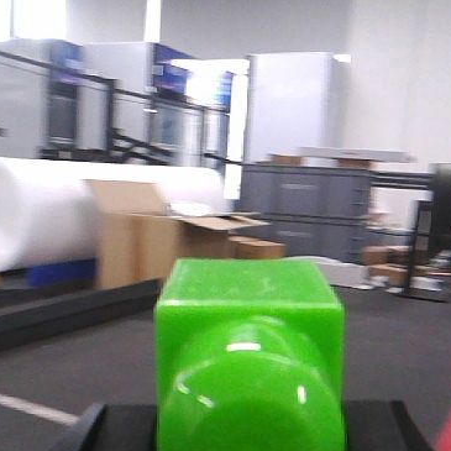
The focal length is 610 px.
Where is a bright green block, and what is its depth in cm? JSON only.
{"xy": [248, 329], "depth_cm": 10.1}
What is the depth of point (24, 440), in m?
0.864
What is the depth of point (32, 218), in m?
1.805
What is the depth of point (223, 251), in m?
2.032
